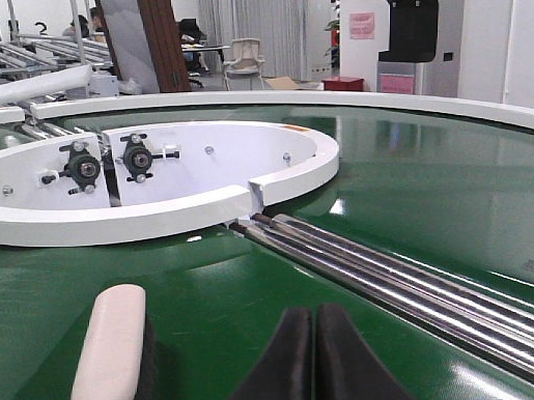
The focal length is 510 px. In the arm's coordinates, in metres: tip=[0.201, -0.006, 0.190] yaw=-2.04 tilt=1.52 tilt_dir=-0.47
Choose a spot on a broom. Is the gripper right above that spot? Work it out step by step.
Broom: at (107, 368)
Going straight down, the gripper lands at: (310, 342)
Error right in the image ≈ -0.119 m
Error up in the image ≈ 0.149 m, ignoring height (the point only appears below the landing spot because of the viewpoint)
Image right, in the arm's axes = (cos(yaw), sin(yaw)) = (cos(-2.04), sin(-2.04)) = (-0.452, -0.892)
Image up, in the arm's axes = (-sin(yaw), cos(yaw)) = (0.892, -0.452)
Move = error right × image right + error up × image up = -0.119 × (-0.452, -0.892) + 0.149 × (0.892, -0.452) = (0.187, 0.039) m
Goal = tip + move = (0.201, -0.006) + (0.187, 0.039) = (0.388, 0.033) m
Distance to move = √(0.187² + 0.039²) = 0.191 m
Lined up (within 0.02 m)? 0.191 ≥ 0.02, so no
